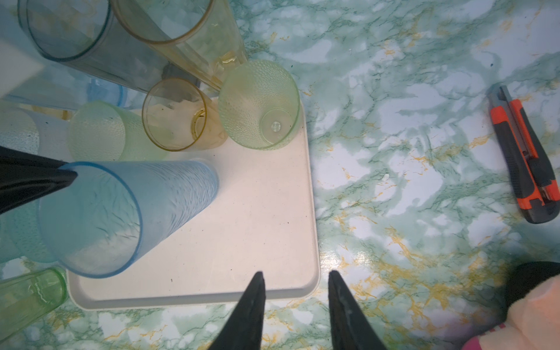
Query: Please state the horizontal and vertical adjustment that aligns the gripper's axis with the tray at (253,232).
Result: You'd move 0.057 meters left and 0.114 meters down.
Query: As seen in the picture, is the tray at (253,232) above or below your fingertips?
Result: In the picture, the tray at (253,232) is above the fingertips.
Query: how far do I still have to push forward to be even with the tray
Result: About 0.151 meters, forward only.
